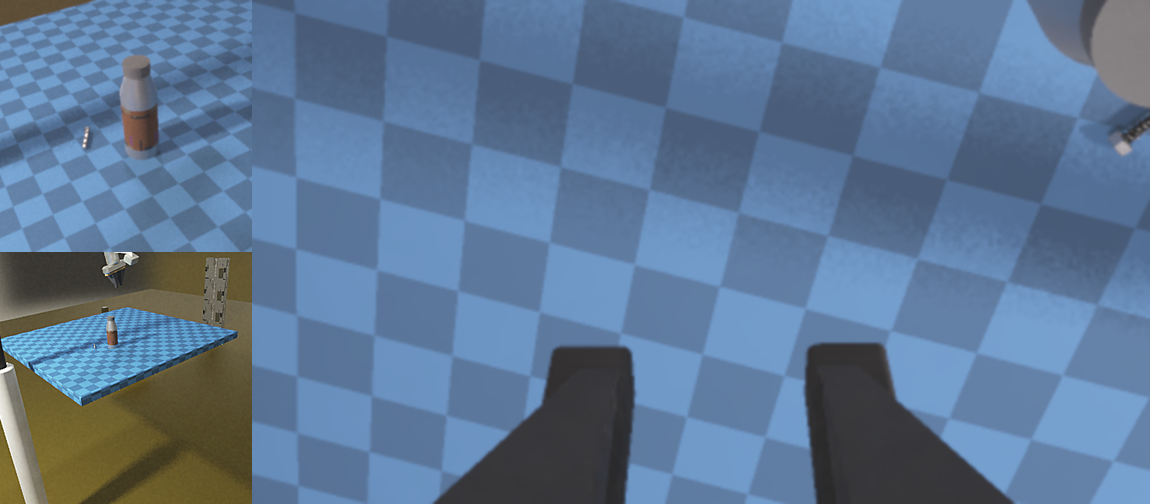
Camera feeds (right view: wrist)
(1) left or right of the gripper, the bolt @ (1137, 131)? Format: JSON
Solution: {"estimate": "right"}
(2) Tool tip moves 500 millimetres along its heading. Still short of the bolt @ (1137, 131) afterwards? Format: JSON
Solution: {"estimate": false}
